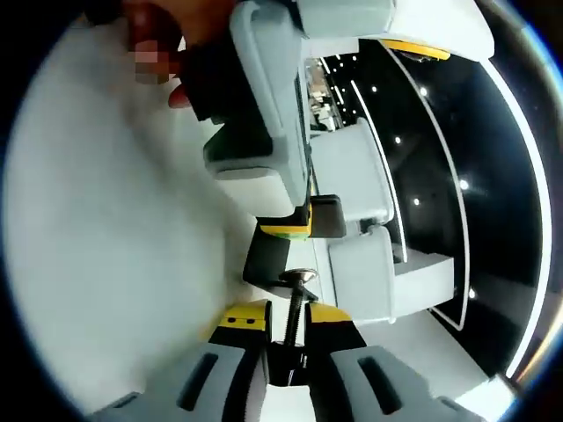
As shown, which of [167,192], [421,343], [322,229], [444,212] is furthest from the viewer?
[444,212]

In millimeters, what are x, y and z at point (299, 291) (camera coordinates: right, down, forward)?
(5, 47, 102)

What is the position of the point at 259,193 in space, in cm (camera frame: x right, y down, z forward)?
(-1.0, -0.6, 6.2)

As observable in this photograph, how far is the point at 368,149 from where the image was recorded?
648 mm

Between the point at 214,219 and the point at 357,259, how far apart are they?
0.660 m

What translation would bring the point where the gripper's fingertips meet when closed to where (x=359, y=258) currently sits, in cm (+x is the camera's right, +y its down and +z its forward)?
(25.2, 12.7, 53.3)

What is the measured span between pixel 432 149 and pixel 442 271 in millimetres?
2144

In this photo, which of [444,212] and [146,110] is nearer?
[146,110]

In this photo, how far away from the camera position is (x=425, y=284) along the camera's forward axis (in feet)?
7.198

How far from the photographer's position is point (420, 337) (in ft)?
7.232

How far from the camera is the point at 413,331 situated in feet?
8.107

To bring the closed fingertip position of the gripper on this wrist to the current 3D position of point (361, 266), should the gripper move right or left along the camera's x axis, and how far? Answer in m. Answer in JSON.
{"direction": "right", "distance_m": 0.262}

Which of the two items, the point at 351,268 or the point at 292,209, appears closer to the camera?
the point at 292,209

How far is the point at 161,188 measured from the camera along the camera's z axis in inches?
2.70

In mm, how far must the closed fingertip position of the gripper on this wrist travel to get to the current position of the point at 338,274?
624

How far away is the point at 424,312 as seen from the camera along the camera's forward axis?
2967 mm

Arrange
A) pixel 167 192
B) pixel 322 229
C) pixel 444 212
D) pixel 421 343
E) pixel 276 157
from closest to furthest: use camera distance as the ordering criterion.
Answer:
pixel 276 157
pixel 167 192
pixel 322 229
pixel 421 343
pixel 444 212

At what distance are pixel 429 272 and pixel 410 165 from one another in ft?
7.836

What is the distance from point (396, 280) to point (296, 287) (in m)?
2.925

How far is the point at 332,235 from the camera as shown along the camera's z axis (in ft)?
0.470

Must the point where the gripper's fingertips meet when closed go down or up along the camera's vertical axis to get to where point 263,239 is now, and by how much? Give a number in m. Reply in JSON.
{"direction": "up", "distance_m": 0.037}

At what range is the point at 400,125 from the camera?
3.239m

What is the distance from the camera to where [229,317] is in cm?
7.9

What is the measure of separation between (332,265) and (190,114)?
0.711 meters

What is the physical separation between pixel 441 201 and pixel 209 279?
12.794 ft

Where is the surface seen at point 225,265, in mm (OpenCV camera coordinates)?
(-39, 33, 104)

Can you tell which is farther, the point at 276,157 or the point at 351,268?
the point at 351,268
